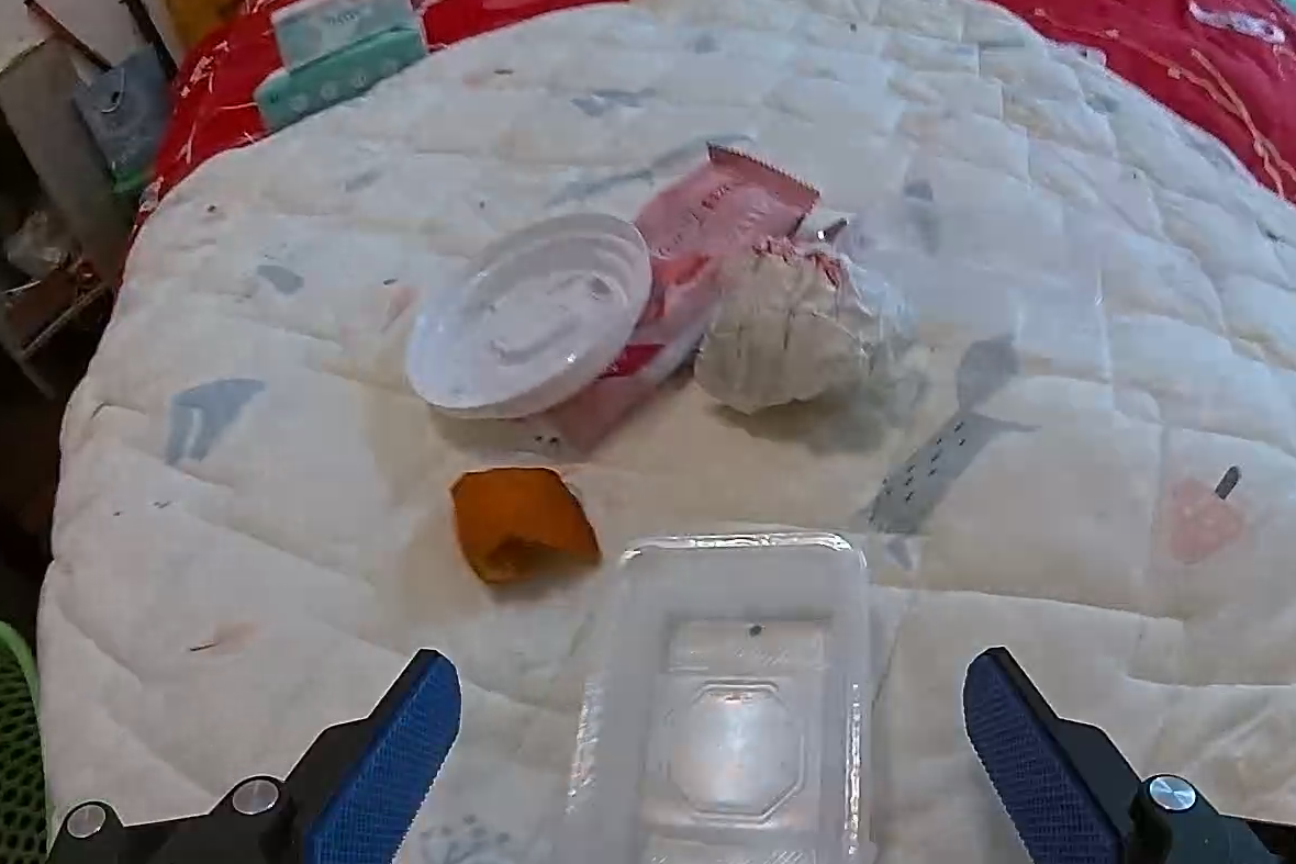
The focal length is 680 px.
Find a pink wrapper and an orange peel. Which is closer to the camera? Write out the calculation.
Pink wrapper: pixel (708, 210), depth ≈ 24.4 cm
Orange peel: pixel (521, 533), depth ≈ 17.3 cm
Comparison: 17.3 < 24.4
Answer: orange peel
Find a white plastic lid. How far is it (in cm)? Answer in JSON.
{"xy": [532, 315], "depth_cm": 23.6}
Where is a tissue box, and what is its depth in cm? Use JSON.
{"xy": [347, 40], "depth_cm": 41.7}
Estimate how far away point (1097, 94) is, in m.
0.36
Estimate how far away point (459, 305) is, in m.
0.25
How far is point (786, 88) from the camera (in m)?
0.35
